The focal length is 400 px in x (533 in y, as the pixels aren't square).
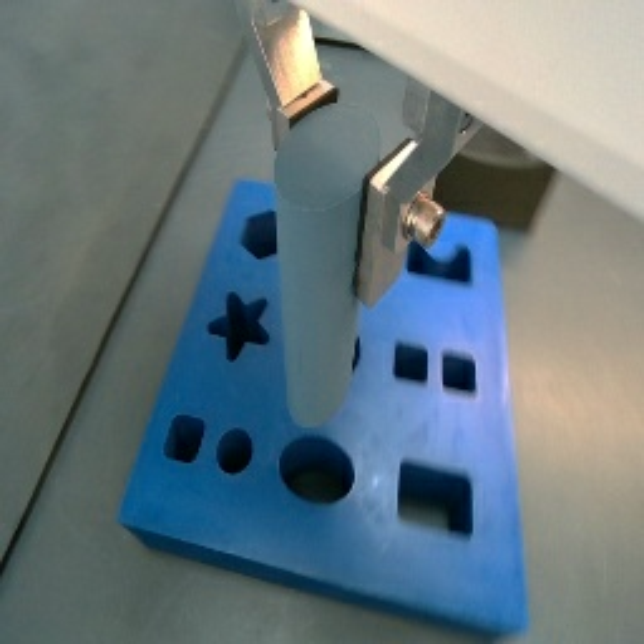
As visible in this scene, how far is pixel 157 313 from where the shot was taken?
347 mm

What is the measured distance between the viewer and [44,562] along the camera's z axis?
0.259 m

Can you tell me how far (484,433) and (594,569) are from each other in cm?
10.5

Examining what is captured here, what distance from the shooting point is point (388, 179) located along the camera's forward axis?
109mm

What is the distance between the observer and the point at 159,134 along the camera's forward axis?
40.6 cm

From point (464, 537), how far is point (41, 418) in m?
0.294

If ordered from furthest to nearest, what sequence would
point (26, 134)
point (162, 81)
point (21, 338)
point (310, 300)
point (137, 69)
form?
1. point (162, 81)
2. point (137, 69)
3. point (26, 134)
4. point (21, 338)
5. point (310, 300)

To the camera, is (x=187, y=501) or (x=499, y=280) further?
(x=499, y=280)

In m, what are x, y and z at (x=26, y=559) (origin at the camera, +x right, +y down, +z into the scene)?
(-0.192, 0.117, 0.260)

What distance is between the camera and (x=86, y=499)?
27.7 centimetres

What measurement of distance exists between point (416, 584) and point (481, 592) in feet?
0.113

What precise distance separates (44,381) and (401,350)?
0.262 metres

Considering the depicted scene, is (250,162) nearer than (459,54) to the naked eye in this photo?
No

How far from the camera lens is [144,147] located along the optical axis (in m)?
0.388

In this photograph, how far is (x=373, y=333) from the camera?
278 millimetres

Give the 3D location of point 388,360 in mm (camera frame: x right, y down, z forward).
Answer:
(51, 18, 269)

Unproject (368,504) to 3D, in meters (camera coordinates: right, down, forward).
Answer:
(0.031, 0.078, 0.227)

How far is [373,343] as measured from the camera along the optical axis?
275 mm

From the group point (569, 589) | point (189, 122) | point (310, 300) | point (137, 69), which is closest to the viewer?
point (310, 300)

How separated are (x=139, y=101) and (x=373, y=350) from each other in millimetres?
300

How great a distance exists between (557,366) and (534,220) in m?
0.117

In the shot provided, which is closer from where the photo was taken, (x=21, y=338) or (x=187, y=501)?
(x=187, y=501)

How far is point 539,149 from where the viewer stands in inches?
2.56
